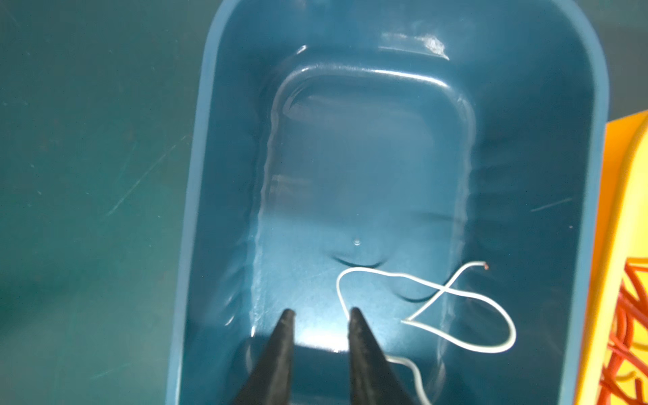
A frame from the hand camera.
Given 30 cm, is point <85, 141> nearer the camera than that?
yes

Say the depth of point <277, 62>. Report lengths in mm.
138 mm

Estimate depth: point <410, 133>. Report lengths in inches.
5.9 in

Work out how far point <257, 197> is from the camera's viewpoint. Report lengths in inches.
5.9 in

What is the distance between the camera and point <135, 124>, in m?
0.157 m

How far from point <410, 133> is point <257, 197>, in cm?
10.9 cm

